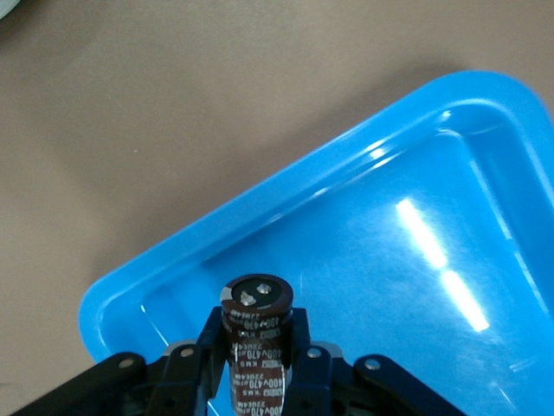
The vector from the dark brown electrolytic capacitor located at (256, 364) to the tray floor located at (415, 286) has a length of 0.106 m.
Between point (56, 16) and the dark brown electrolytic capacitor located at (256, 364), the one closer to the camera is the dark brown electrolytic capacitor located at (256, 364).
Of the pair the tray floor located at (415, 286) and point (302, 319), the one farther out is the tray floor located at (415, 286).
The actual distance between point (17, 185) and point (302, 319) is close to 0.194 m.
